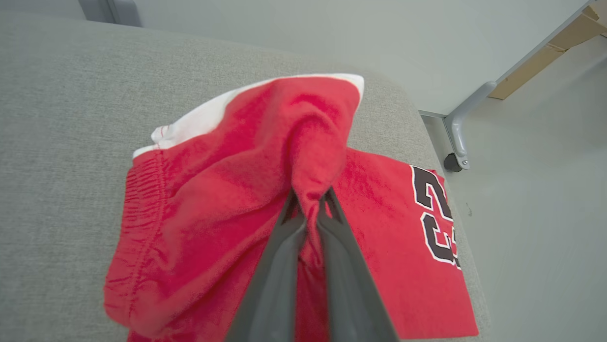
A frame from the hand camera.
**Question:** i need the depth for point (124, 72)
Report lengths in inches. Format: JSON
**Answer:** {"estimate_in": 9.1}

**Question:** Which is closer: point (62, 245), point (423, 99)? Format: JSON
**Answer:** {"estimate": "point (62, 245)"}

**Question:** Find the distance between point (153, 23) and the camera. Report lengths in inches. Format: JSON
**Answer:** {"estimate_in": 20.0}

